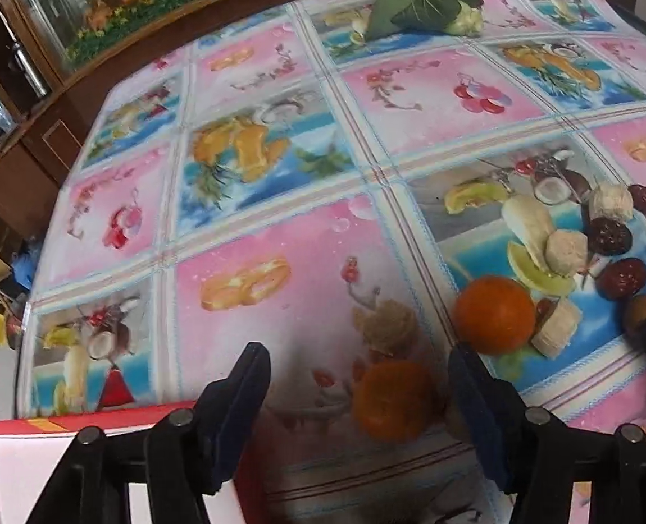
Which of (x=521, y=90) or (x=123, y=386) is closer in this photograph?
(x=123, y=386)

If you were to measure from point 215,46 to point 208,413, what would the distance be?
43.2 centimetres

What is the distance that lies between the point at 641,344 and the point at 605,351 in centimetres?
2.4

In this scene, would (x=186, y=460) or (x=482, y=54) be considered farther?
(x=482, y=54)

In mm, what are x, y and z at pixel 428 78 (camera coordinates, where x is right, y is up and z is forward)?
(82, 150, 244)

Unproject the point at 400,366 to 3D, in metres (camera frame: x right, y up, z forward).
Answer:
(0.027, -0.038, 0.119)

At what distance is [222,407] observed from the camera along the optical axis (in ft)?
0.277

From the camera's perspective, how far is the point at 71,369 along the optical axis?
18.2 centimetres

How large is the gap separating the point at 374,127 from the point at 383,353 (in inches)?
6.09

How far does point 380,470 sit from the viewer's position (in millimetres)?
120

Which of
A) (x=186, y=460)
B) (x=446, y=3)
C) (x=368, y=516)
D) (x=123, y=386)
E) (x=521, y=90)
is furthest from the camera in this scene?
(x=446, y=3)

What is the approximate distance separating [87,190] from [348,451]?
324 millimetres

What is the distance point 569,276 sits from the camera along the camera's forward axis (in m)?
0.136

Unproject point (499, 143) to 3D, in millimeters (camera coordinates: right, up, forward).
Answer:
(110, 76, 189)

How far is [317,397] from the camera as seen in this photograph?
144mm

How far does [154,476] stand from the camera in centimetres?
5.6

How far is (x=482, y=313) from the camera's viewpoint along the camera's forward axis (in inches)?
4.59

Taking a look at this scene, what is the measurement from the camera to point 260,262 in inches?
7.38

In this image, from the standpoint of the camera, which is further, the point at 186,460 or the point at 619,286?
the point at 619,286

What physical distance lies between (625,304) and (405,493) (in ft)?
0.441

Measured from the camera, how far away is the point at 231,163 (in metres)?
0.242

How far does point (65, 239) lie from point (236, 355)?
21.9 cm

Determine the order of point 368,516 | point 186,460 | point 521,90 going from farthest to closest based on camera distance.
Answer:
point 521,90 > point 368,516 > point 186,460
